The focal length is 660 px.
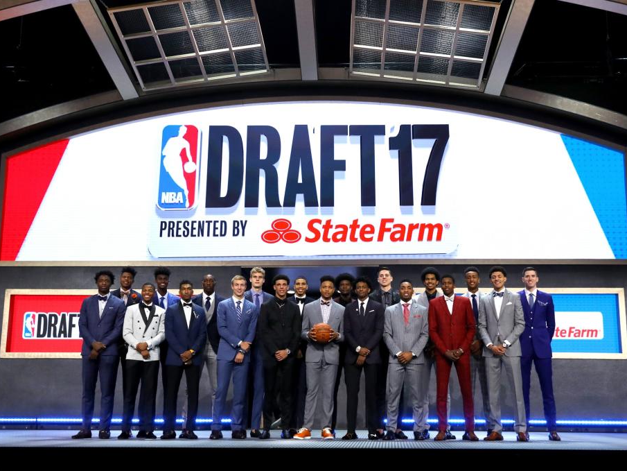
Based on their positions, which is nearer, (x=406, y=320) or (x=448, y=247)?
(x=406, y=320)

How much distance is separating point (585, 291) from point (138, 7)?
771 cm

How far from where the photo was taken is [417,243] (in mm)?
10089

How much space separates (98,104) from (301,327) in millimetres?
5455

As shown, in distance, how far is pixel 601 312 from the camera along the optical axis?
986cm

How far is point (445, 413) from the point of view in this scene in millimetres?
7252

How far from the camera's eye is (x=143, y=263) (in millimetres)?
10238

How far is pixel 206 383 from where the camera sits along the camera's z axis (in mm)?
9857

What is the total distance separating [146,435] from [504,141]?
6881 mm

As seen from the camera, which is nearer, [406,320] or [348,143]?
[406,320]

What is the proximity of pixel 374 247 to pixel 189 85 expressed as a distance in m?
3.94

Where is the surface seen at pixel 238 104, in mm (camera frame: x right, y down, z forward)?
(-1225, -2144, 10748)

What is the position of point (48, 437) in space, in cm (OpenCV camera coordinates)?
(-310, 236, 770)

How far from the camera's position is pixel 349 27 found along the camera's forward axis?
32.5 ft

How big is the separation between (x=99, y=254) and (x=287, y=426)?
15.3 ft

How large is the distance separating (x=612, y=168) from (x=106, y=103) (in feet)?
26.5

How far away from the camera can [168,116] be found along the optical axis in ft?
35.4

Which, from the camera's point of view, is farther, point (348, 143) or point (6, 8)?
point (348, 143)

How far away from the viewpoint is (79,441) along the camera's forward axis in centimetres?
664

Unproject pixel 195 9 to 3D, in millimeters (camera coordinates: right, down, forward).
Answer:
(-1673, -3208, 9325)

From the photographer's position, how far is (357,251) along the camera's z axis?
1011cm
